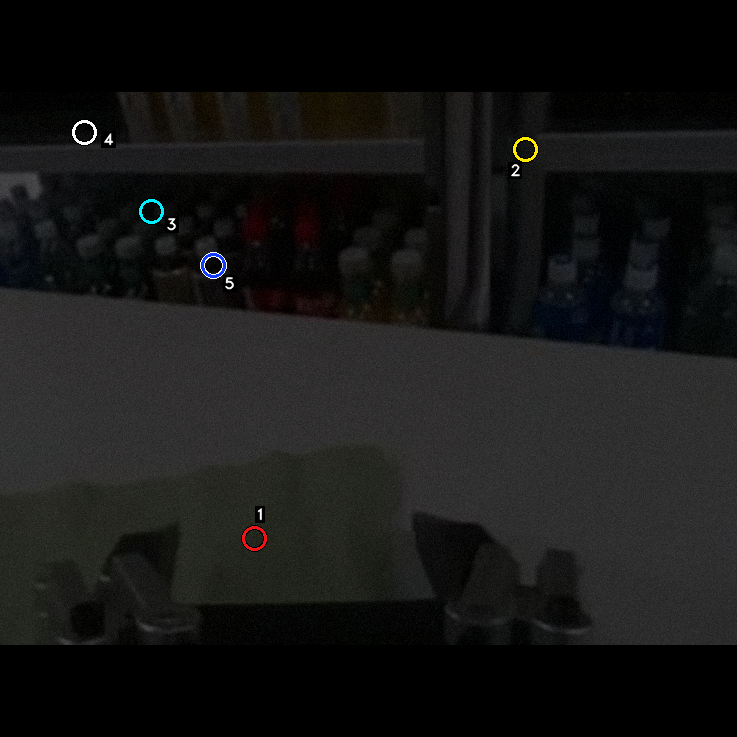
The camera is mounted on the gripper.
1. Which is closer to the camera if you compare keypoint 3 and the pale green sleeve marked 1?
pale green sleeve marked 1
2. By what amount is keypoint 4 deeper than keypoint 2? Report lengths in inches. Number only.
7.9
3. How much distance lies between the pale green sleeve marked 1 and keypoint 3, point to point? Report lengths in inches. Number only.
40.9
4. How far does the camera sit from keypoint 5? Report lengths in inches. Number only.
39.5
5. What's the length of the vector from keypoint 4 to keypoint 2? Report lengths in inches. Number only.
23.7
